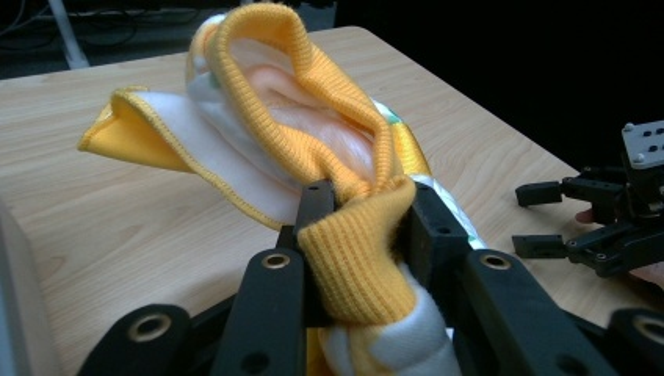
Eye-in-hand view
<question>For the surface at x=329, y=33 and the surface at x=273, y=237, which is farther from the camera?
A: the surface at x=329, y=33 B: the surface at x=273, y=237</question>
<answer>A: the surface at x=329, y=33</answer>
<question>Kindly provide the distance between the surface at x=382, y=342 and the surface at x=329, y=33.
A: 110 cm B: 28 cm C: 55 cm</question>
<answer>C: 55 cm</answer>
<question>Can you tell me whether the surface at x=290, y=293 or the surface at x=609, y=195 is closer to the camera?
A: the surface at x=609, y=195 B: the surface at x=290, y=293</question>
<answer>B: the surface at x=290, y=293</answer>
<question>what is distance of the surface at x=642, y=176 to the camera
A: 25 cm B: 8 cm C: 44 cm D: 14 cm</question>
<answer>A: 25 cm</answer>
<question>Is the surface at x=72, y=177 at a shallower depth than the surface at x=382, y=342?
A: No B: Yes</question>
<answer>A: No</answer>
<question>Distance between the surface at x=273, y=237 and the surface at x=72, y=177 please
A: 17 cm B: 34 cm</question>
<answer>A: 17 cm</answer>
